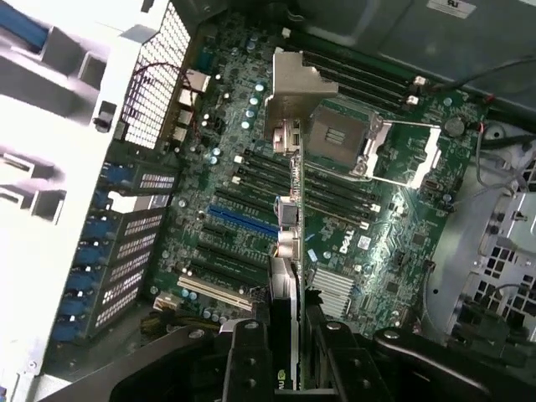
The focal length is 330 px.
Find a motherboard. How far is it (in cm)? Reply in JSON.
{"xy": [377, 217], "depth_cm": 35.0}
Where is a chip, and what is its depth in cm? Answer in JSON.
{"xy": [337, 134], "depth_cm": 34.8}
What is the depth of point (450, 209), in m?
0.343
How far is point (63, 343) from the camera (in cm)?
25.6
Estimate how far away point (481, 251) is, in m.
0.364
